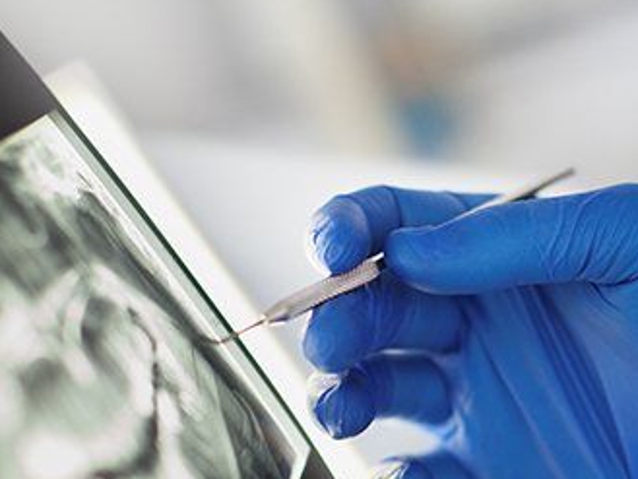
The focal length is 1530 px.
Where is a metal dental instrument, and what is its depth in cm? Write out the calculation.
Location: (365, 272)
Opposite edges: (214, 342), (571, 167)
Span in the image = sqrt((571 - 214)**2 + (342 - 167)**2) = 398 px
Physical span ~ 14.5 cm
Distance from the camera = focal length * physical span / span in the image = 1530 * 14.5 / 398 = 55.7 cm
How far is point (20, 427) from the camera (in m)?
0.448
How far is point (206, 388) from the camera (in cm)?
54.0
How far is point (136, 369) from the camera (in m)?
0.505
